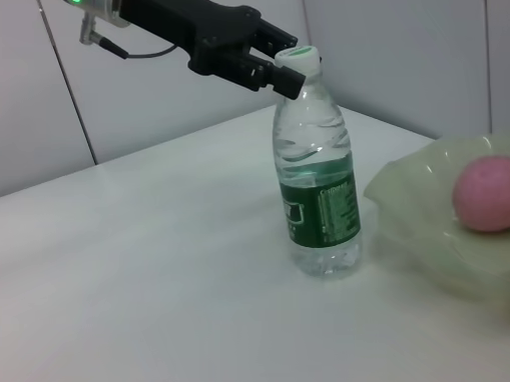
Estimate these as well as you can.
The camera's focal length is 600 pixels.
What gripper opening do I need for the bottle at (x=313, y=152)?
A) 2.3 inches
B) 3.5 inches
A)
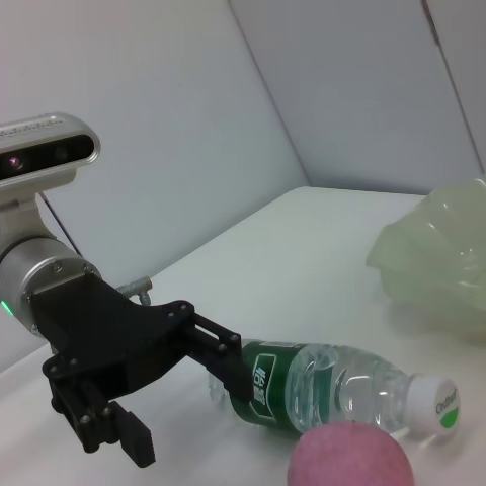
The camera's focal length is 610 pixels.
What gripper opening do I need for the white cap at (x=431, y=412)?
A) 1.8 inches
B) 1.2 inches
B)
